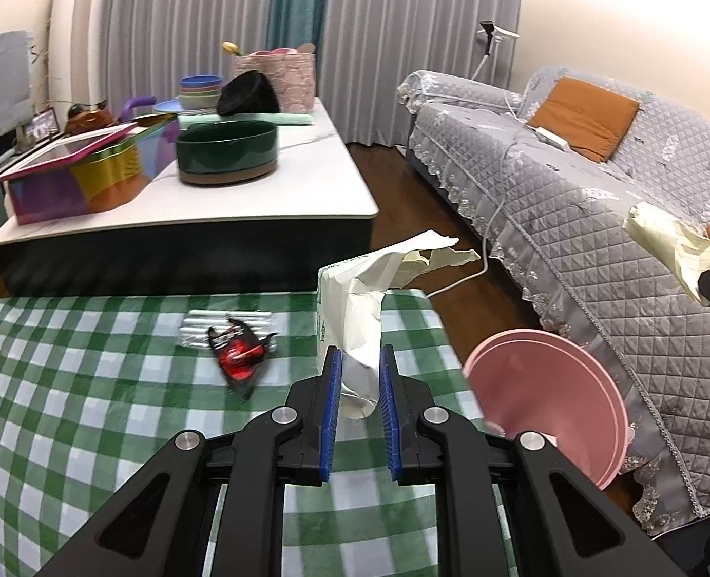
Q: Measure how far the spot at (x=462, y=31) and the spot at (x=412, y=451) are from each other. Give it in centimeters. Round it. Digits only.
A: 245
Q: please estimate depth for the spot at (x=412, y=451)
Give it in centimeters. Round it. Digits only.
A: 7
Q: Compare the depth of the spot at (x=460, y=145) and the spot at (x=462, y=31); which is closer to the camera?
A: spot at (x=460, y=145)
Q: What's the z-distance of the spot at (x=418, y=90) from the camera? Give it in centimeters. Round it. Digits only.
A: 138
